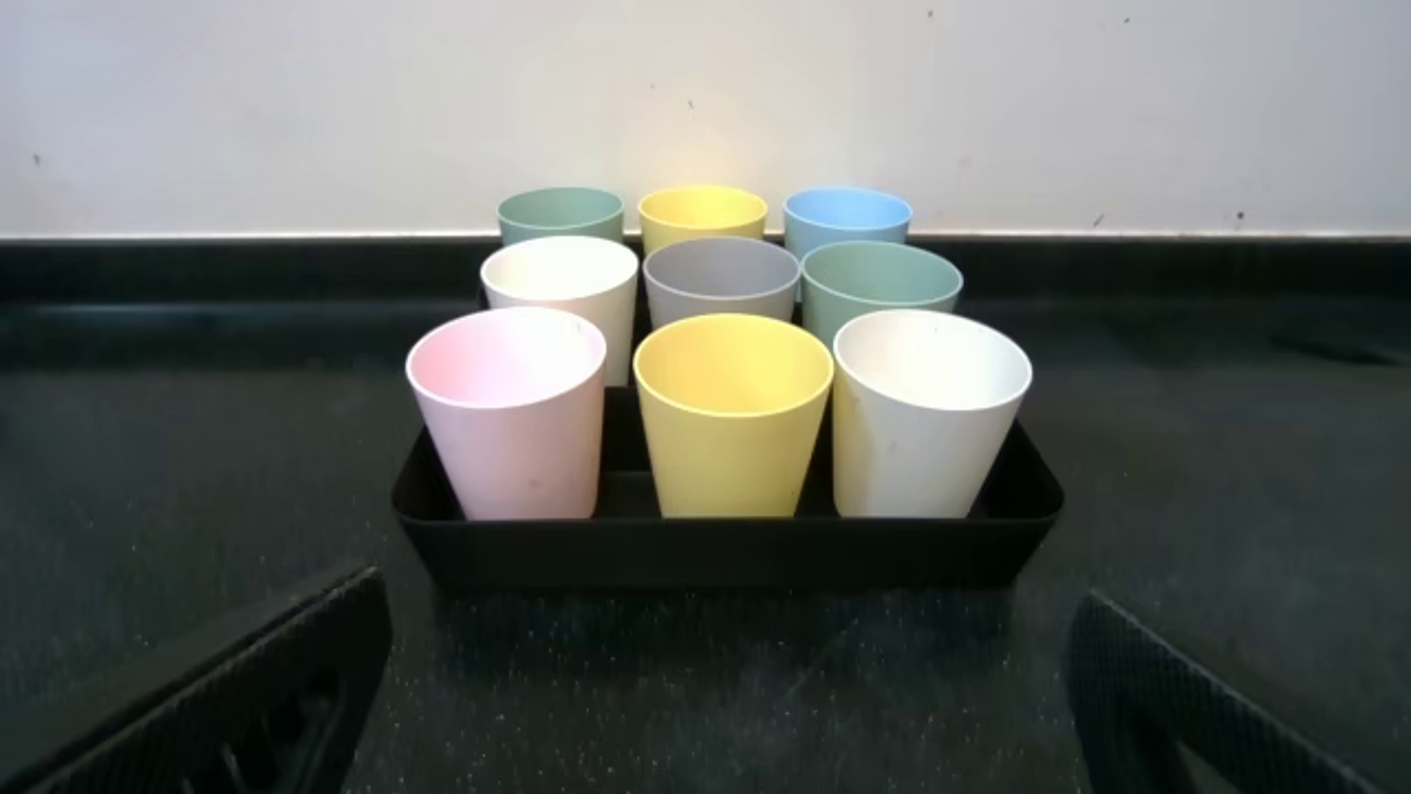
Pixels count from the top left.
<question>Do you know how wide the yellow cup located at (733, 371) is, in meters?</question>
<answer>0.062 m</answer>
<question>What's the z-distance of the yellow cup located at (733, 371) from the camera, in meters?</question>
<answer>0.298 m</answer>
<question>Before I pick it up, is the white cup located at (933, 371) wider than 0.1 m?</question>
<answer>nope</answer>
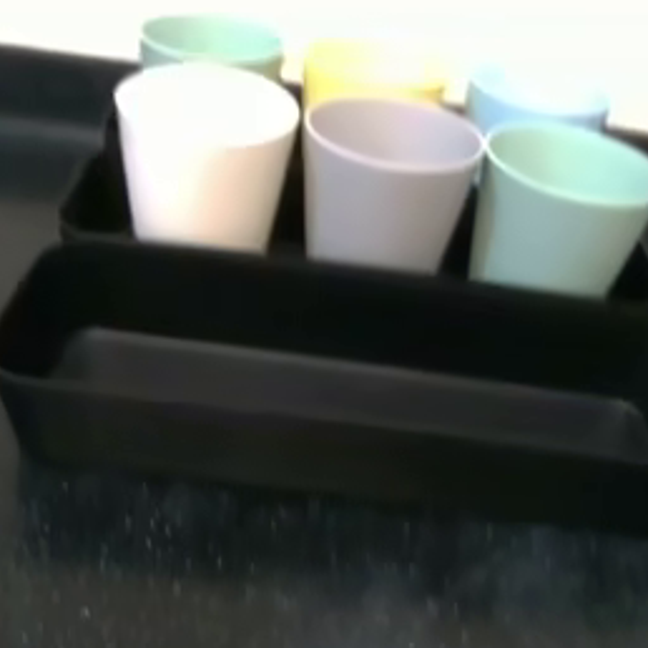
<question>Do you know how wide the green cup located at (558, 239) is, in meters?</question>
<answer>0.066 m</answer>
<question>What's the z-distance of the green cup located at (558, 239) from the camera, in meters?</question>
<answer>0.324 m</answer>
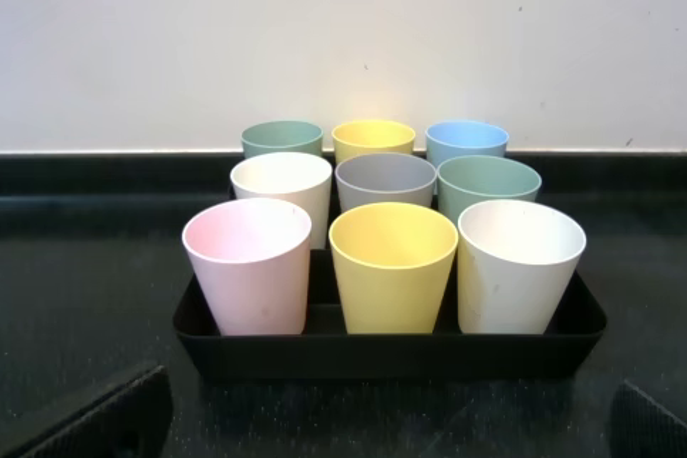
<question>What's the z-distance of the white cup located at (522, 239) from the camera, in meters?</question>
<answer>0.300 m</answer>
